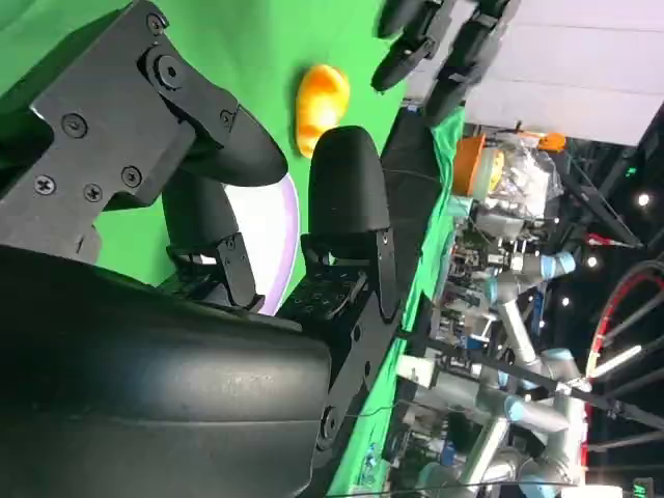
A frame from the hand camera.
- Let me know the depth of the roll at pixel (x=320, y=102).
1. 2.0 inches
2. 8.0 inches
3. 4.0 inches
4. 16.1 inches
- 4
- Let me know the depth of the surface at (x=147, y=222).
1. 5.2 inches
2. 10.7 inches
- 2
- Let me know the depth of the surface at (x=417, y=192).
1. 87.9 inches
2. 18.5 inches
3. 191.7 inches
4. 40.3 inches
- 4
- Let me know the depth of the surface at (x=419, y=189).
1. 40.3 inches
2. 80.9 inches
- 1
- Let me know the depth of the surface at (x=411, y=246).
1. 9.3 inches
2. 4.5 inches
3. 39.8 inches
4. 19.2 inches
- 3
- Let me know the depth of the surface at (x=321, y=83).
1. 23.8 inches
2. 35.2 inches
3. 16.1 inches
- 3
